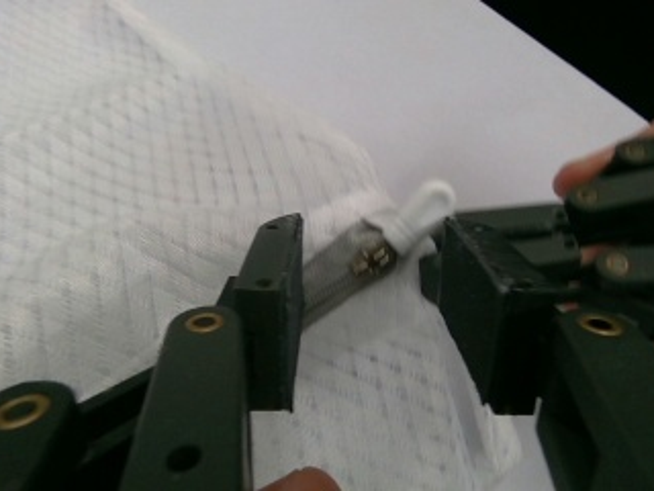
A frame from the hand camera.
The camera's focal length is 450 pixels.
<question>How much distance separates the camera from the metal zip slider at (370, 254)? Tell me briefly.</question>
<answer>From the lens, the metal zip slider at (370, 254) is about 15.8 centimeters away.</answer>
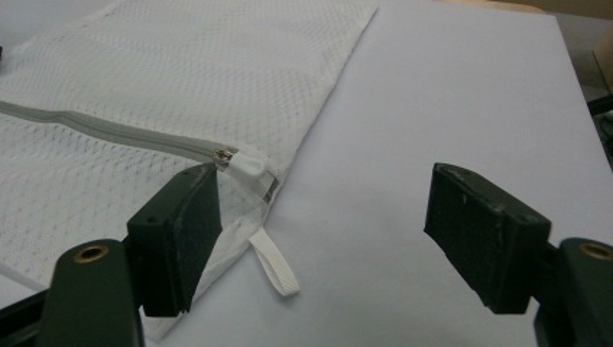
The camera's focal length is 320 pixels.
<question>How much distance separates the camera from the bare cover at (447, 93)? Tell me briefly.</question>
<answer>From the lens, the bare cover at (447, 93) is about 24.5 centimeters away.</answer>
